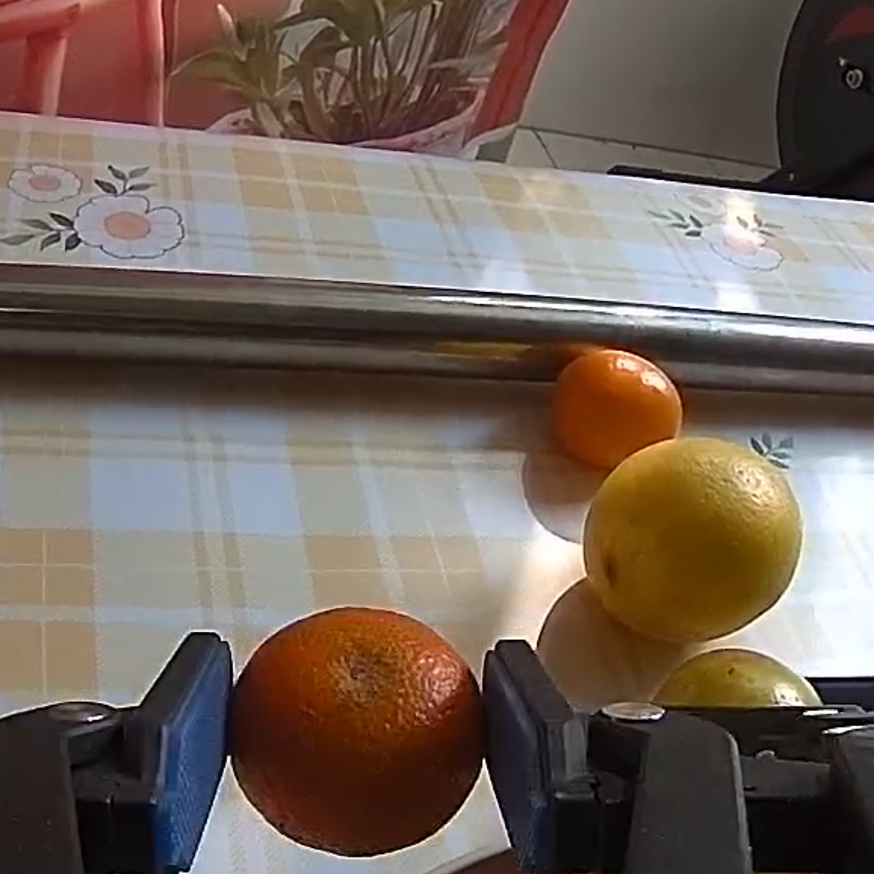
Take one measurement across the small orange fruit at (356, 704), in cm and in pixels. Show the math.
Physical size ≈ 3.1 cm
Endpoints: (356, 608), (356, 855)
Apparent size = 855 − 608 = 247 px
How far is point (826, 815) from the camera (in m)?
0.089
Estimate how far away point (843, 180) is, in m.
1.346
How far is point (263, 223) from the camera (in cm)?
41.4
